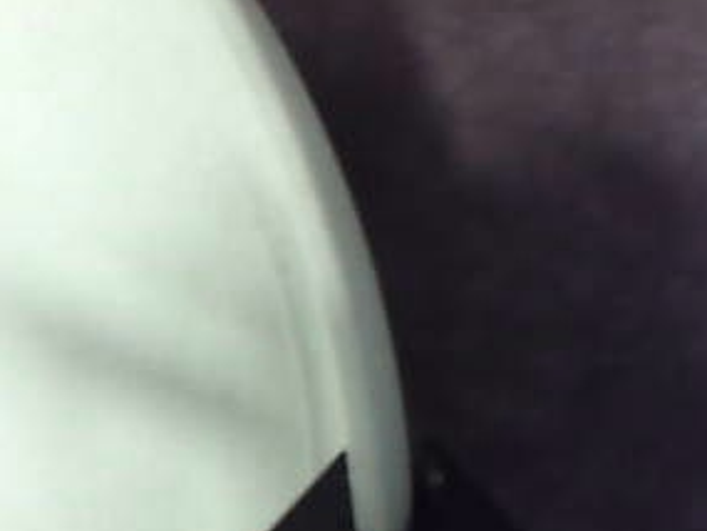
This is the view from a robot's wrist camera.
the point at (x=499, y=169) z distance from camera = 13.9 cm
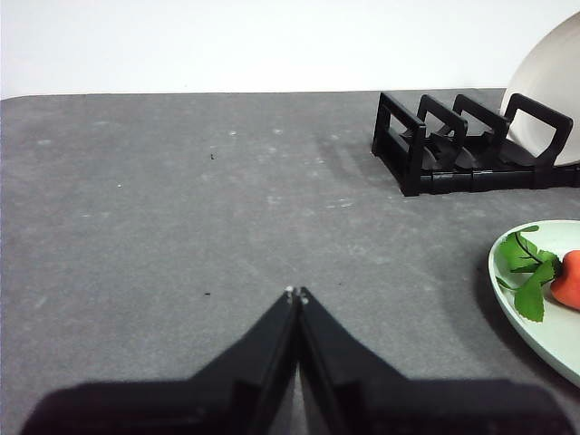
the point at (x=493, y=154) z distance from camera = 48.3 cm
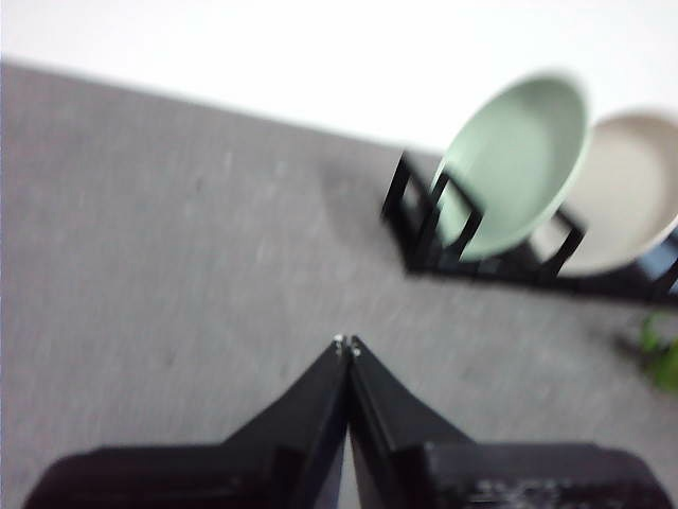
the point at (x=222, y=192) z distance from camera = 51.6 cm
